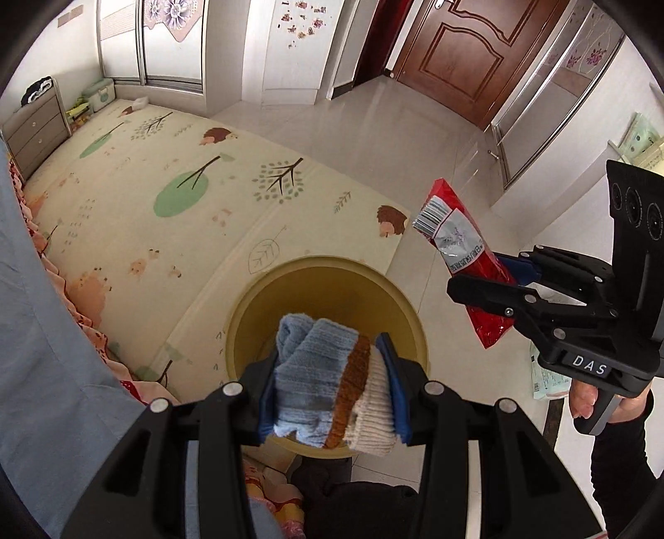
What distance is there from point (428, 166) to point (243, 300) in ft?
3.520

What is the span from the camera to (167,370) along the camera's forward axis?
1.530 feet

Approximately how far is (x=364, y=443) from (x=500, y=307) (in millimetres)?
93

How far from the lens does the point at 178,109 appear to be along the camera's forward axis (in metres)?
0.870

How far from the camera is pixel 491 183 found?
3.767 ft

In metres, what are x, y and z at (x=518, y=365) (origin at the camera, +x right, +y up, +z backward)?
(0.677, -0.318, -0.713)

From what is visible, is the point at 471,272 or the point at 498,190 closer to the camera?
the point at 471,272

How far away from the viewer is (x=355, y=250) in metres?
0.725

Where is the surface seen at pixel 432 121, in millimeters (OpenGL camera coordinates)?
(650, 1037, -1358)

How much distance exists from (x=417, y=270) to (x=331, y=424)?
739 millimetres

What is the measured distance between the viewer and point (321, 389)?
0.264 ft

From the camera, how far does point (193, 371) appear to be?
1.589 feet

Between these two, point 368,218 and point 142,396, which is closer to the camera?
point 142,396

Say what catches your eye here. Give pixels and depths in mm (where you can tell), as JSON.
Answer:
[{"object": "yellow bin", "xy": [409, 315], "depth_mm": 371}, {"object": "brown door", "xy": [469, 54]}, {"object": "tiled floor", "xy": [415, 137], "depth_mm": 1166}]

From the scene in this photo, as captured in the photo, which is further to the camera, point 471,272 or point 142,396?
point 142,396

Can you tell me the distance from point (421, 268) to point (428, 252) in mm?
77

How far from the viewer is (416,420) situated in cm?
6.7

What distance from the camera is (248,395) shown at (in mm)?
75
